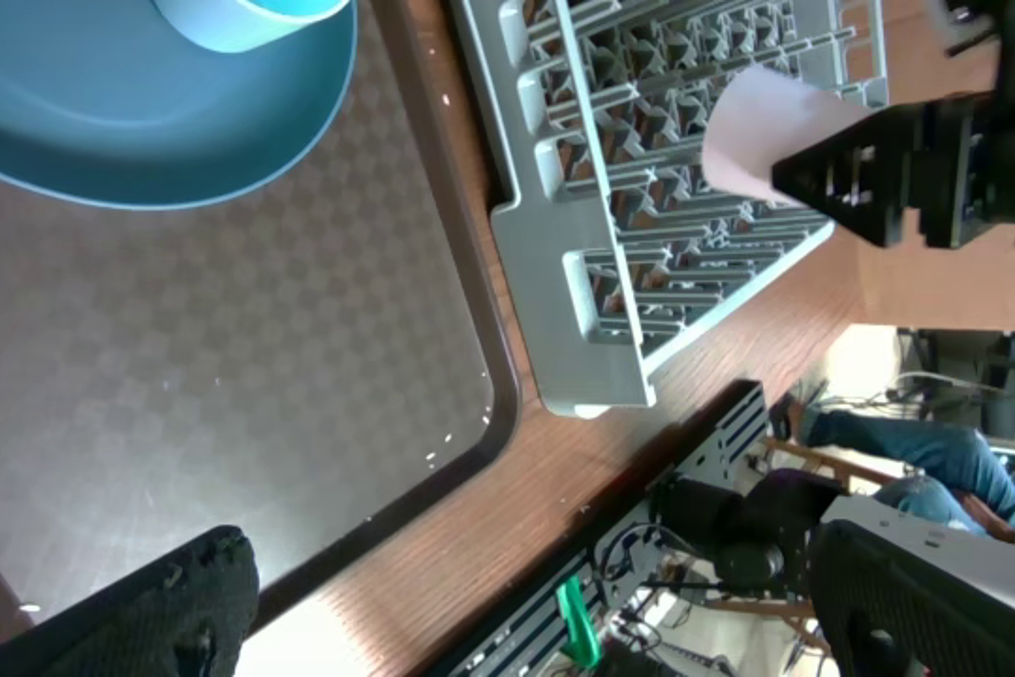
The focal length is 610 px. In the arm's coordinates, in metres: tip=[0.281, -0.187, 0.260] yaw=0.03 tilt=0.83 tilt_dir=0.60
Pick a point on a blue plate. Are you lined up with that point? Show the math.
Blue plate: at (78, 102)
Going straight down, the gripper lands at: (146, 388)
Error right in the picture ~ -0.025 m
Error up in the picture ~ 0.127 m
Picture right, in the arm's axes = (cos(yaw), sin(yaw)) = (cos(0.03), sin(0.03)) = (1.000, 0.030)
Picture up, in the arm's axes = (-sin(yaw), cos(yaw)) = (-0.030, 1.000)
Move = error right * picture right + error up * picture up = -0.025 * (1.000, 0.030) + 0.127 * (-0.030, 1.000) = (-0.029, 0.126) m
Target = tip + move = (0.281, -0.187) + (-0.029, 0.126) = (0.252, -0.061) m
Length of the move = sqrt((-0.029)**2 + 0.126**2) = 0.129 m
Lined up (within 0.02 m)? 0.129 >= 0.02, so no
